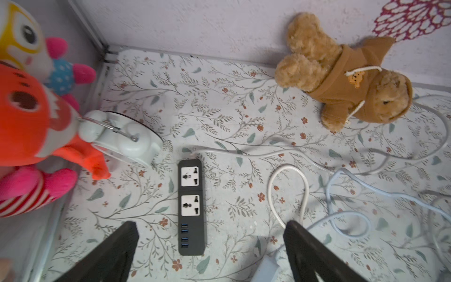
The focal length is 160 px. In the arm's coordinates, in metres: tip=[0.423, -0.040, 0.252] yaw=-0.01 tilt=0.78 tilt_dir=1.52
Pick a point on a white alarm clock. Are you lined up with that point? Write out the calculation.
White alarm clock: at (122, 137)
Spot straight below the gripper: (210, 204)
Gap right in the picture ≈ -0.130 m
Gap up in the picture ≈ 0.094 m
Picture right, in the arm's axes = (cos(yaw), sin(yaw)) = (cos(-0.01), sin(-0.01)) = (1.000, -0.010)
Picture up, in the arm's axes = (-sin(yaw), cos(yaw)) = (0.010, 1.000)
Move = gap right * picture right + gap up * picture up = -0.130 * (1.000, -0.010) + 0.094 * (0.010, 1.000) = (-0.129, 0.095) m
Target = tip + move = (0.423, -0.040) + (-0.129, 0.095) = (0.294, 0.055) m
Length of the move = sqrt((-0.129)^2 + 0.095^2) = 0.160 m
Lined up (within 0.02 m)? 0.160 >= 0.02, so no
